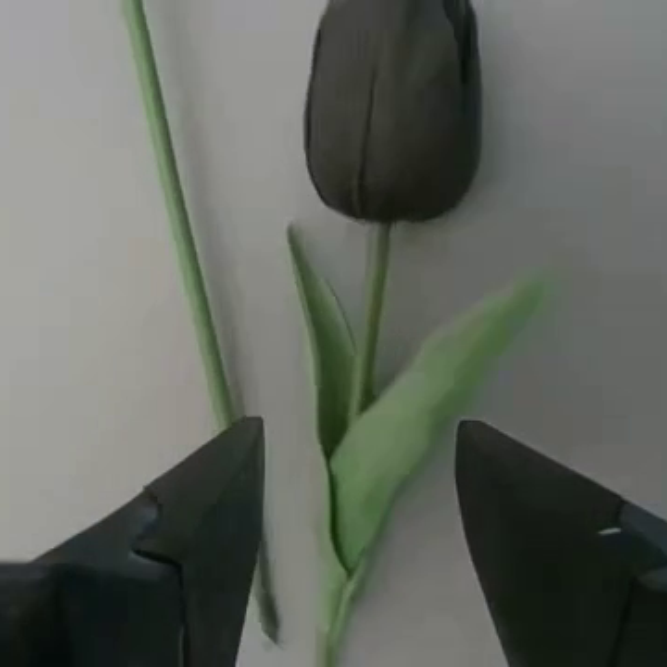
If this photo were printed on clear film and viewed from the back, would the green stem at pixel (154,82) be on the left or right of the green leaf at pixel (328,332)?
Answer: right
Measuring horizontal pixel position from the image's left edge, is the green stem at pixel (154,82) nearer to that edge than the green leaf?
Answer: yes
